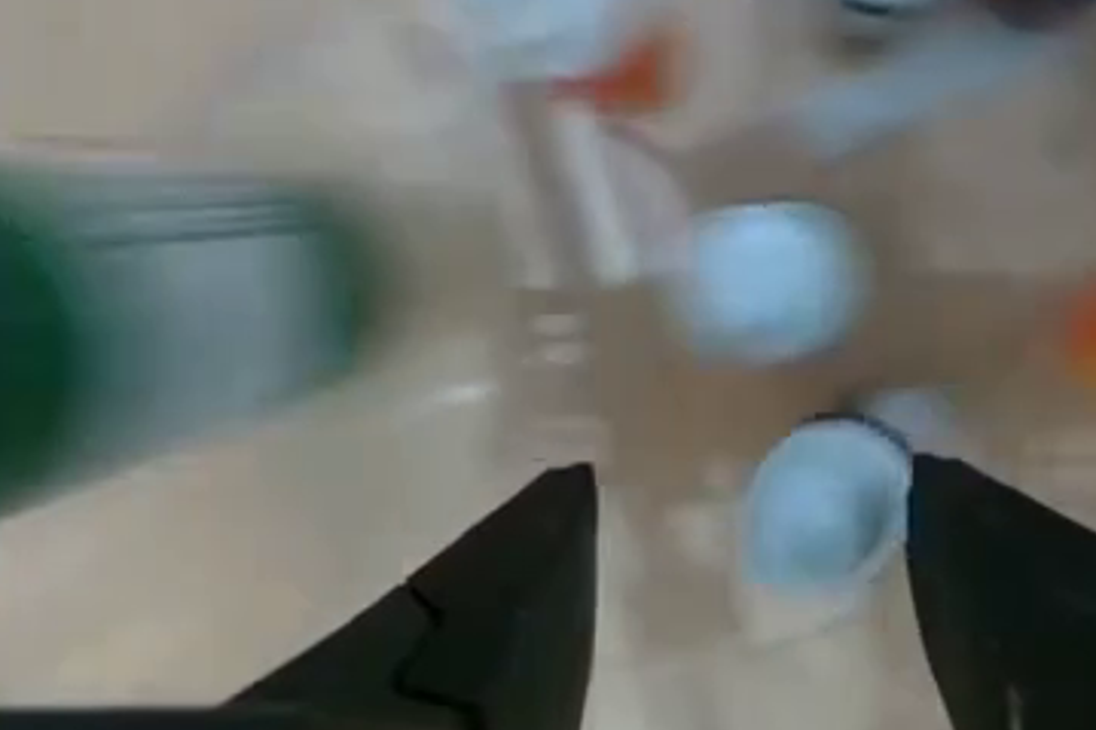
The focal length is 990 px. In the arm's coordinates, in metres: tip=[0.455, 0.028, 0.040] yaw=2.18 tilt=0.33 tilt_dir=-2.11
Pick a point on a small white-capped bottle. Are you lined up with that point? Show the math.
Small white-capped bottle: pixel (825, 502)
Going straight down, the gripper lands at: (758, 428)
Offset right in the picture ≈ 0.009 m
Offset up in the picture ≈ -0.004 m
Picture right, in the arm's axes = (cos(yaw), sin(yaw)) = (cos(2.18), sin(2.18)) = (-0.572, 0.820)
Picture up, in the arm's axes = (-sin(yaw), cos(yaw)) = (-0.820, -0.572)
Move = offset right × picture right + offset up × picture up = 0.009 × (-0.572, 0.820) + (-0.004) × (-0.820, -0.572) = (-0.002, 0.010) m
Target = tip + move = (0.455, 0.028) + (-0.002, 0.010) = (0.453, 0.038) m
Length of the move = √((-0.002)² + 0.010²) = 0.010 m
Lined up (within 0.02 m)? 0.010 < 0.02, so yes
